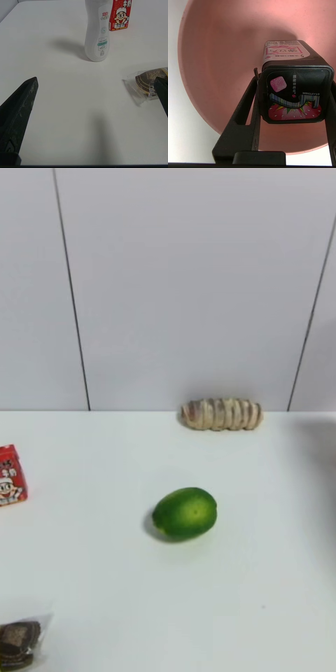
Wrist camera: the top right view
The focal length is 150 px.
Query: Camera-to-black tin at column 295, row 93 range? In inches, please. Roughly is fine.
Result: about 3 inches
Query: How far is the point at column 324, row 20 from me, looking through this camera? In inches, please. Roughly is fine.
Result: about 6 inches
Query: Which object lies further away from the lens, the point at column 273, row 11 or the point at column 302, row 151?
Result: the point at column 273, row 11
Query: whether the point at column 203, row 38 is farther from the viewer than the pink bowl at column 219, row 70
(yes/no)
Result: no
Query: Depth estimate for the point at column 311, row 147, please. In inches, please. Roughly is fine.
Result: about 5 inches
